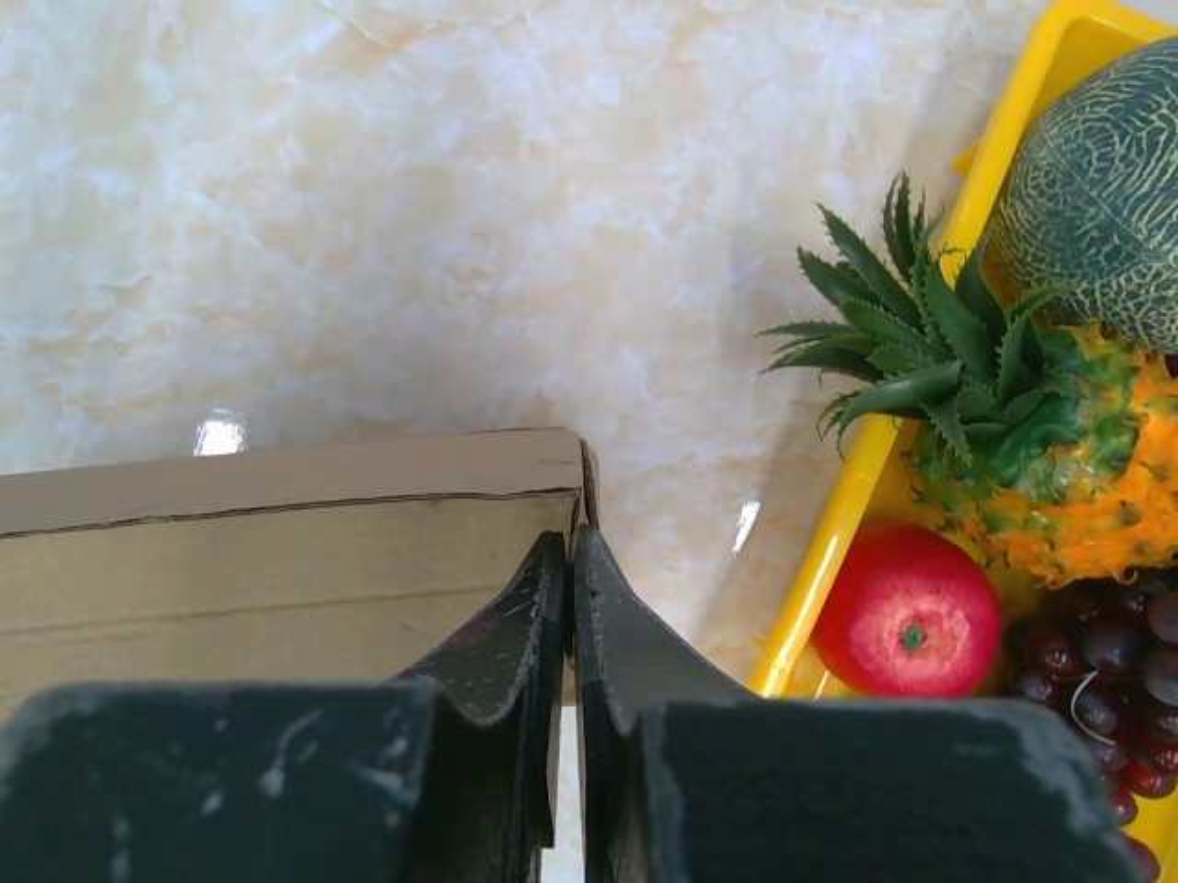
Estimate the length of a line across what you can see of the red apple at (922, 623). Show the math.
Actual span ≈ 6.8 cm
Edges: (832, 585), (997, 654)
Apparent span = √((997 - 832)² + (654 - 585)²) = 179 px
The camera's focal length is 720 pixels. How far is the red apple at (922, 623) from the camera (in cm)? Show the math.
Distance = focal length × actual span / apparent span = 720 × 6.8 / 179 = 27.4 cm
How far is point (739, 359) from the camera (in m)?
0.356
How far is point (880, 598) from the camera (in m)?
0.285
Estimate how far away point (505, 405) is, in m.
0.355
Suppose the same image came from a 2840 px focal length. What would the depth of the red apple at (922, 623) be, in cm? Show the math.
Distance = focal length × actual span / apparent span = 2840 × 6.8 / 179 = 107.9 cm
